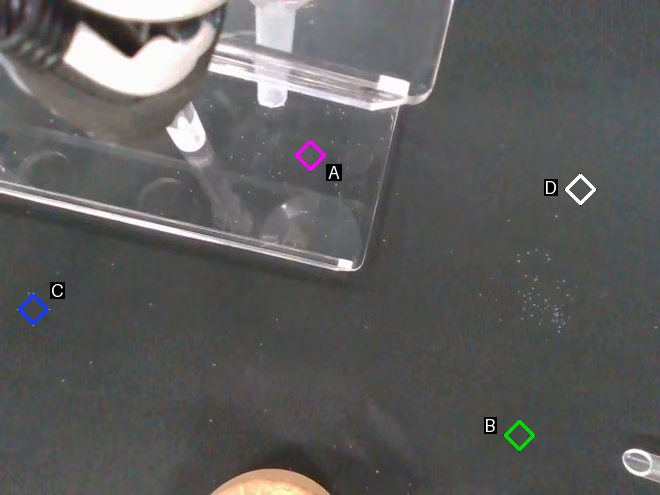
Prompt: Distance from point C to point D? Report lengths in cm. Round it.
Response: 28 cm

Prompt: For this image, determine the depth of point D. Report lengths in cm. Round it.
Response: 32 cm

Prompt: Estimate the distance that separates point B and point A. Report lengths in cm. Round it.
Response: 17 cm

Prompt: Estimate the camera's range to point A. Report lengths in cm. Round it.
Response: 32 cm

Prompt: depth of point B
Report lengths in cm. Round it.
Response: 30 cm

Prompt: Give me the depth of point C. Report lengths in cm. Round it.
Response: 30 cm

